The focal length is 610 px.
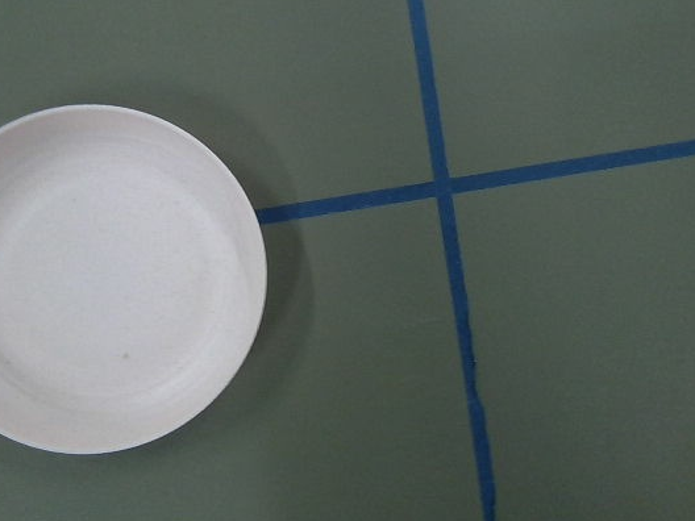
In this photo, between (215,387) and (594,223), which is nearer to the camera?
(215,387)

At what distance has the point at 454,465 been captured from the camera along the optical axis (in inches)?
15.50

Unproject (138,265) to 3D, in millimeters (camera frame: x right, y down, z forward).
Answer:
(-128, 3, 374)

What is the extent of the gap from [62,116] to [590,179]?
0.33m

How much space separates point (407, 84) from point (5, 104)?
9.83 inches

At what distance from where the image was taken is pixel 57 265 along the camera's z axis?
371 millimetres

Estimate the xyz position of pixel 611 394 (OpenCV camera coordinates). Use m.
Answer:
(0.172, 0.087, 0.400)

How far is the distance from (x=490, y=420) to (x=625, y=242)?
145 mm

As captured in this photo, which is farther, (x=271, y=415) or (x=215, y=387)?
(x=271, y=415)

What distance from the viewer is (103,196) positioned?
0.37 m

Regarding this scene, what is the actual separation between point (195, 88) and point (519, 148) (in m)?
0.21

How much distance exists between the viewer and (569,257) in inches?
15.63

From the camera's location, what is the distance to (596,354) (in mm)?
399

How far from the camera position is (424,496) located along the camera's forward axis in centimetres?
39.3

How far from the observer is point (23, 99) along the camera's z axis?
0.37 m

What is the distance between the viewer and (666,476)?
0.40 m

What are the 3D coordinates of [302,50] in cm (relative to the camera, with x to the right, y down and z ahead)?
(-2.9, -13.3, 38.4)

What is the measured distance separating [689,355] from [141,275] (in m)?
0.36

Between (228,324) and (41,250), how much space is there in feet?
0.40

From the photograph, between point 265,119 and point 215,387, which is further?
point 265,119

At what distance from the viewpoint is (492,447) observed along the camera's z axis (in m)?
0.40
